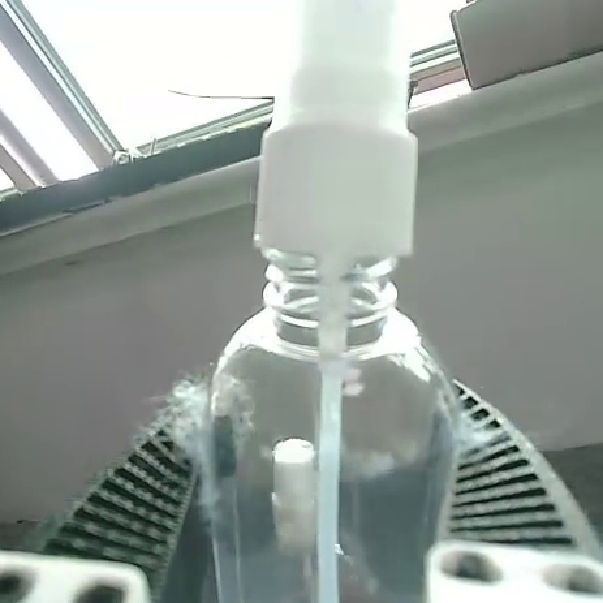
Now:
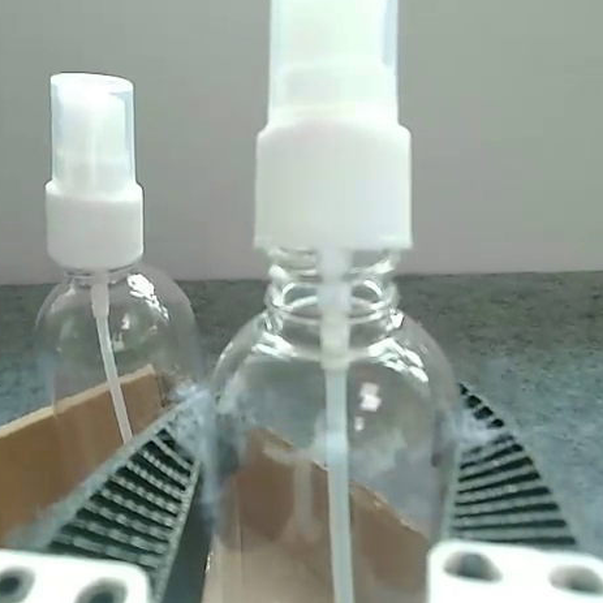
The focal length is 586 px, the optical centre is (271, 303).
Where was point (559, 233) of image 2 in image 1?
out of view
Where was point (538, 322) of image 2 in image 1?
out of view
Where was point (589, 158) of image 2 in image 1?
out of view
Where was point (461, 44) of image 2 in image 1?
[510, 277]
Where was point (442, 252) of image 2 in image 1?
[539, 432]
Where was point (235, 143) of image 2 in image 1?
hidden
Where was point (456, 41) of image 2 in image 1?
[505, 275]
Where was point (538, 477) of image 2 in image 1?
on the gripper
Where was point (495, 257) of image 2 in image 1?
[588, 430]
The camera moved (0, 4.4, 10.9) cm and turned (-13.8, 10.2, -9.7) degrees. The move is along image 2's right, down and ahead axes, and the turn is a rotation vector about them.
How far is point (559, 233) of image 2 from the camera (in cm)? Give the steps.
Same point in image 1: out of view, so can't triangulate
Depth by eye: about 36.5 cm
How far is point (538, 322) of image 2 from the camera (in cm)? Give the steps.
Same point in image 1: out of view, so can't triangulate
Depth by eye: about 31.3 cm
